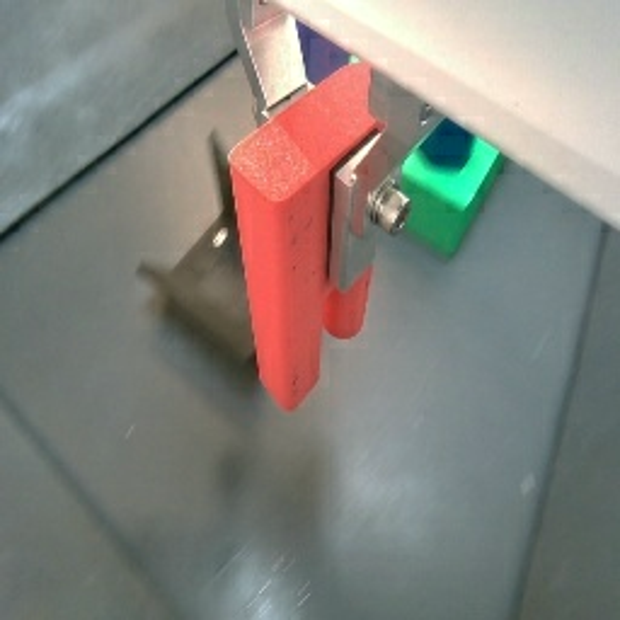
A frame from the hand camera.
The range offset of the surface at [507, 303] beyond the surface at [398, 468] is 66 mm.
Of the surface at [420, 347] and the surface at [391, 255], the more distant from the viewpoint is the surface at [391, 255].
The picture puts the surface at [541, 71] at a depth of 61 mm.
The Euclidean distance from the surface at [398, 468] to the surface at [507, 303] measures 159 mm.
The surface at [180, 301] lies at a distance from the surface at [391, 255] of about 197 mm.
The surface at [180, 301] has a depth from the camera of 298 mm.
